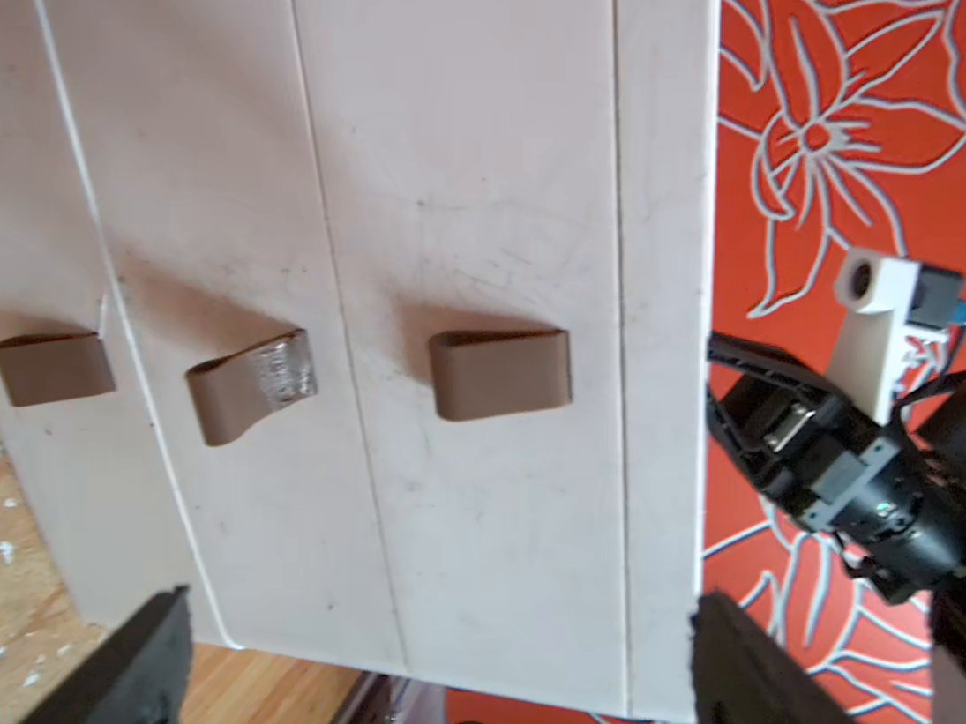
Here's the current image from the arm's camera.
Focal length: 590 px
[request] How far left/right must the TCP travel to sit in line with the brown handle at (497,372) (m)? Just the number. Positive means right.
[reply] +0.017
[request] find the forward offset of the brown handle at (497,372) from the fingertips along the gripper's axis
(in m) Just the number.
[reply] 0.066
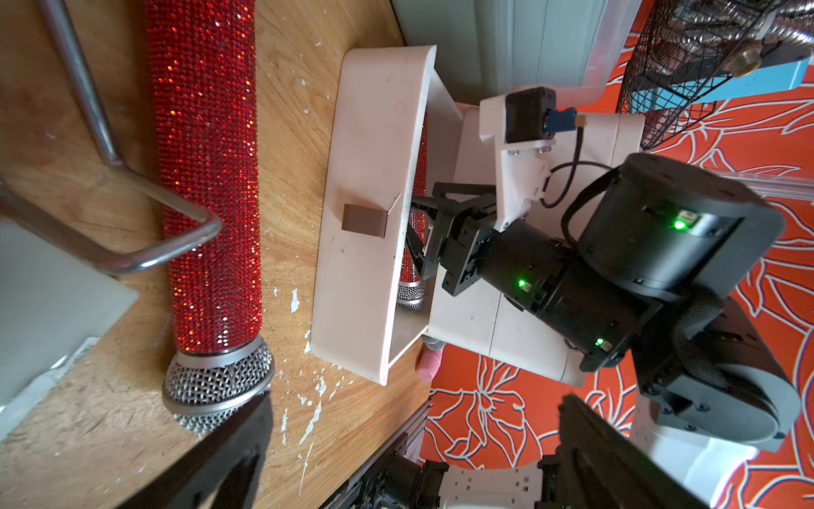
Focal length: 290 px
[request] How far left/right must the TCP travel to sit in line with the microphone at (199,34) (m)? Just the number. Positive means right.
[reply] -0.088
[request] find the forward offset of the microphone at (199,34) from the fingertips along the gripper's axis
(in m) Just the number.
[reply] 0.082
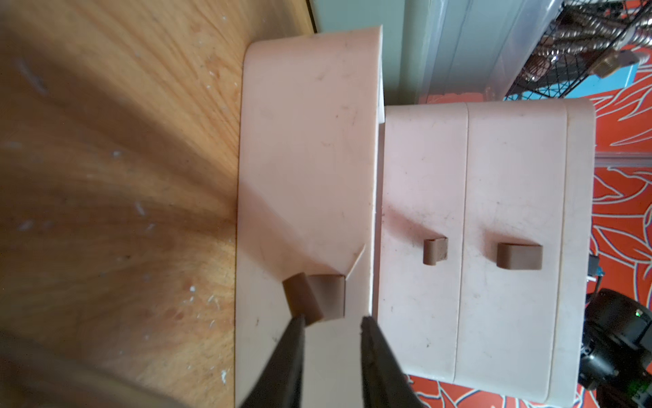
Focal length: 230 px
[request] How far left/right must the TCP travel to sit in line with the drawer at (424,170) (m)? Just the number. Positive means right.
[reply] +0.094
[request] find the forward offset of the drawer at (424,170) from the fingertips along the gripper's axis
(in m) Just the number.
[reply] 0.148
